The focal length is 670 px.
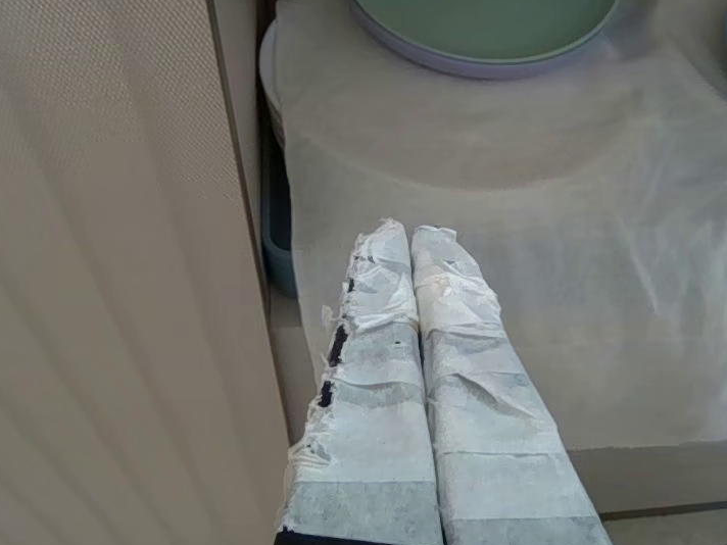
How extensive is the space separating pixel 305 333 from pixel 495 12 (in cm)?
27.0

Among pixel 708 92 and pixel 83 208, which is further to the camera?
pixel 708 92

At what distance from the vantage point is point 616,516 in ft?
2.394

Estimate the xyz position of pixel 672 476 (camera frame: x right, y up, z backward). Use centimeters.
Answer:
(29.4, -19.4, -63.1)

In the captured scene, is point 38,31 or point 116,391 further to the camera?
point 116,391

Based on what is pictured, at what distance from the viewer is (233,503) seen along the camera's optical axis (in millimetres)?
557

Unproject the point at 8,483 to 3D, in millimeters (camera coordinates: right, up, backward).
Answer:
(-273, -162, -504)

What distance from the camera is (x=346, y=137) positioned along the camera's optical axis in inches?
15.20

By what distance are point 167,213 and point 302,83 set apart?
0.516 feet

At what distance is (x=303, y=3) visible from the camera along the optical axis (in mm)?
474

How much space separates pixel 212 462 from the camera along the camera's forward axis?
1.620 feet

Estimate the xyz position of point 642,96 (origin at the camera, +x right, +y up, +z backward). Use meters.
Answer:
(0.181, 0.114, -0.436)

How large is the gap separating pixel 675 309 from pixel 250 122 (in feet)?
0.881

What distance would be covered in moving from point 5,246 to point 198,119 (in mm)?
126

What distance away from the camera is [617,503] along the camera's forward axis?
2.270 ft

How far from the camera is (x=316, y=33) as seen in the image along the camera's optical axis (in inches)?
17.88

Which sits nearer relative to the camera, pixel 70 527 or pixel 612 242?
pixel 612 242

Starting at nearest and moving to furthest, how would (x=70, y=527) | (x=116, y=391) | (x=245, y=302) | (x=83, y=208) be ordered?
(x=83, y=208)
(x=245, y=302)
(x=116, y=391)
(x=70, y=527)

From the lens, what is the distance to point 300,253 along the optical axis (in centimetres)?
36.3

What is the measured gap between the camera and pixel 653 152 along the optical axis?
1.329 feet

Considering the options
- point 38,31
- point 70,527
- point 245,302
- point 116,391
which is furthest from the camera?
point 70,527

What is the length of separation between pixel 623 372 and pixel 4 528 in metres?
0.523
